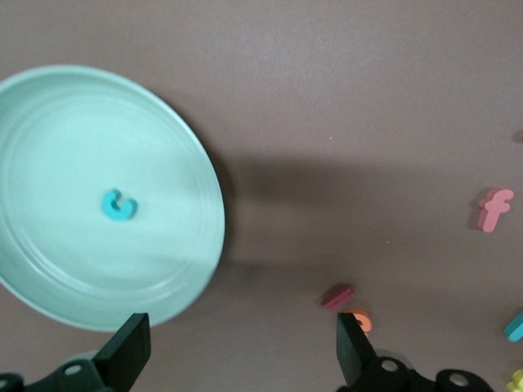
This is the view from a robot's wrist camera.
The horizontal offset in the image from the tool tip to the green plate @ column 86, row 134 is 120 mm to the left.
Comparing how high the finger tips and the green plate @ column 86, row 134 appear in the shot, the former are lower.
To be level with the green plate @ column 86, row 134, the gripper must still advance 75 mm.
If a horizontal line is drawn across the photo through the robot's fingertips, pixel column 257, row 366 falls below it.
